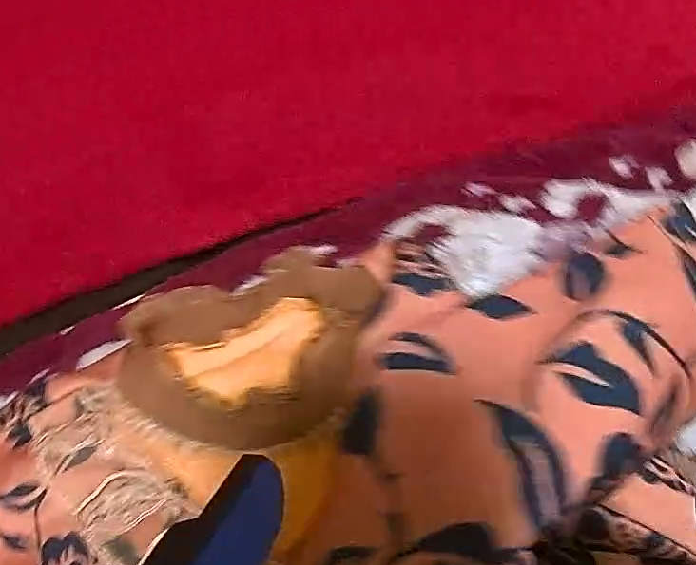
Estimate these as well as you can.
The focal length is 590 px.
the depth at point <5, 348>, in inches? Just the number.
15
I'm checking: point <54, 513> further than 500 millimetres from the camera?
nope
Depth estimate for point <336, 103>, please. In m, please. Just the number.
0.40
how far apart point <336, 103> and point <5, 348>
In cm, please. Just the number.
31
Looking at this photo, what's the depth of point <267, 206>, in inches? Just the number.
16
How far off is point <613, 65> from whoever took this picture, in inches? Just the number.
16
